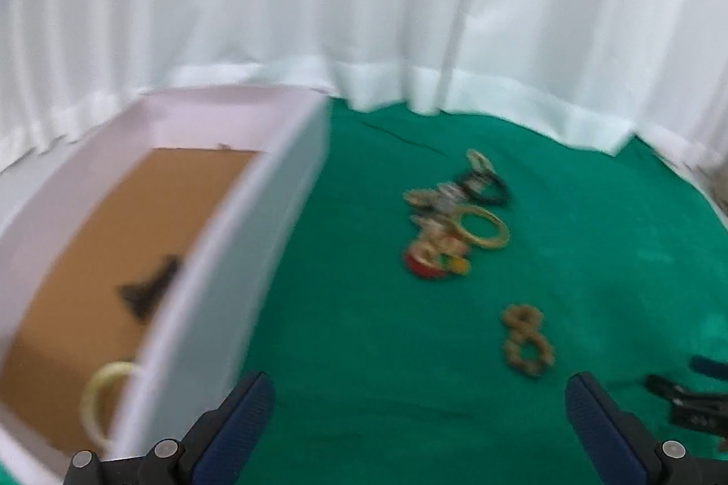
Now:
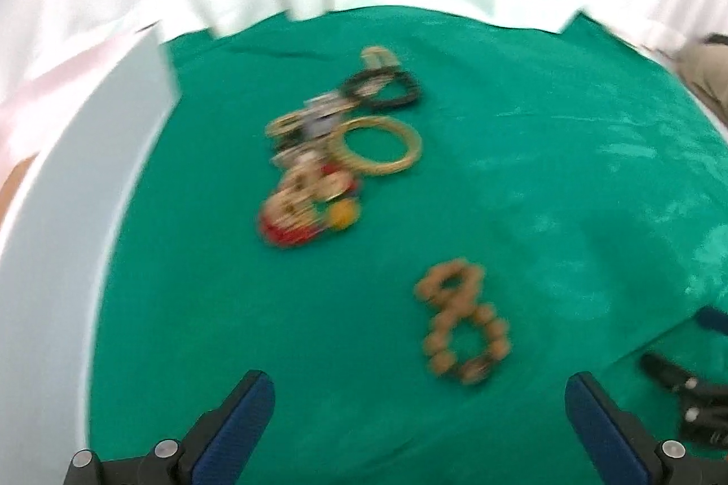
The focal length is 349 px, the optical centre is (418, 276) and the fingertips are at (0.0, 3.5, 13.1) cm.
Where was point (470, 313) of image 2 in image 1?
[532, 336]
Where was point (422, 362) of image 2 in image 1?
[501, 357]
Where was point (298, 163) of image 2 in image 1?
[430, 227]
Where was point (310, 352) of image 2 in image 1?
[435, 340]
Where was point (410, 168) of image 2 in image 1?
[500, 247]
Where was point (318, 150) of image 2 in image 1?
[444, 223]
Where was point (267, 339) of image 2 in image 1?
[409, 328]
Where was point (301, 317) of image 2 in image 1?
[431, 319]
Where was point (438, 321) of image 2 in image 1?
[512, 336]
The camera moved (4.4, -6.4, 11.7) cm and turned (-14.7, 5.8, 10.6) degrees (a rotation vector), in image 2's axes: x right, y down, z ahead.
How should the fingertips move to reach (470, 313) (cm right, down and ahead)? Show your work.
Same point in image 1: (532, 336)
Lens distortion: small
With the camera's turn undone = (532, 336) rotated by (14.7, -5.8, -10.6) degrees = (494, 228)
Disparity in y = 228 - 313 = -85 px
Pixels from centre = 228 - 276 = -48 px
Depth = (focal length * move down - pixels from centre * move ahead) / disparity = (349 * (-6.4) - (-48) * 11.7) / (-85) = (-2233.6 - (-561.6)) / (-85) = -1672 / (-85) = 19.7 cm
Right of the camera = (x - centre x) * depth / focal length = (470 - 418) * 19.7 / 349 = 2.9 cm
Down from the camera = (y - centre y) * depth / focal length = (313 - 276) * 19.7 / 349 = 2.1 cm
Offset = (right, down, depth) - fingertips = (2.9, 2.1, 19.7) - (0.0, 3.5, 13.1) = (2.9, -1.4, 6.6) cm
Is that point where the fingertips would close? no
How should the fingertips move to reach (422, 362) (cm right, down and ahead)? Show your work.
Same point in image 1: (501, 357)
Lens distortion: small
With the camera's turn undone = (501, 357) rotated by (14.7, -5.8, -10.6) degrees = (468, 253)
Disparity in y = 253 - 362 = -109 px
Pixels from centre = 253 - 276 = -23 px
Depth = (focal length * move down - pixels from centre * move ahead) / disparity = (349 * (-6.4) - (-23) * 11.7) / (-109) = (-2233.6 - (-269.1)) / (-109) = -1964.5 / (-109) = 18.0 cm
Right of the camera = (x - centre x) * depth / focal length = (422 - 418) * 18.0 / 349 = 0.2 cm
Down from the camera = (y - centre y) * depth / focal length = (362 - 276) * 18.0 / 349 = 4.4 cm
Offset = (right, down, depth) - fingertips = (0.2, 4.4, 18.0) - (0.0, 3.5, 13.1) = (0.2, 0.9, 4.9) cm
Is that point where the fingertips would close? no
